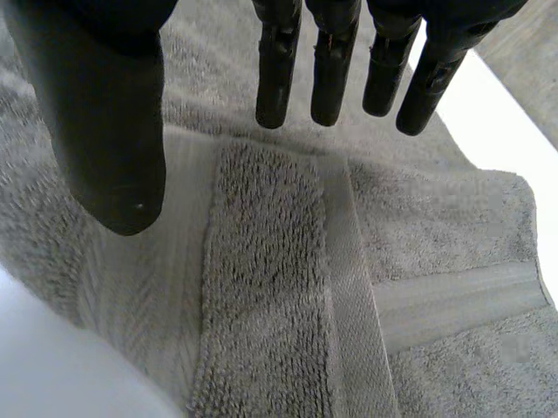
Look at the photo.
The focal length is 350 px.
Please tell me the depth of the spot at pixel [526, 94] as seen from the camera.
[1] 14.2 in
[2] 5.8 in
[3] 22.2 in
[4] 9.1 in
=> [3]
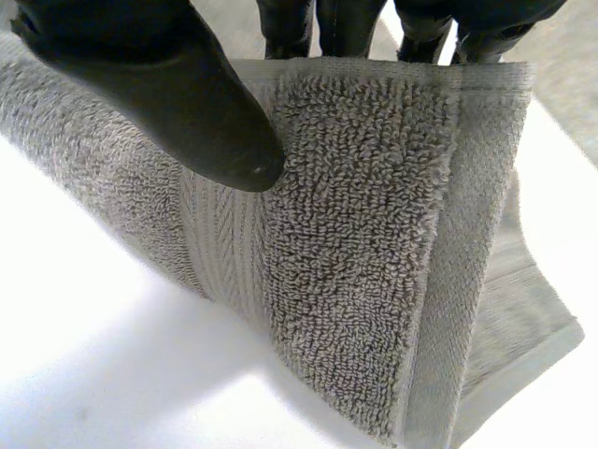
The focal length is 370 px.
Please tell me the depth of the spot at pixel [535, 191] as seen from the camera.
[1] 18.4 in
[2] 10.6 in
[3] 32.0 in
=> [1]
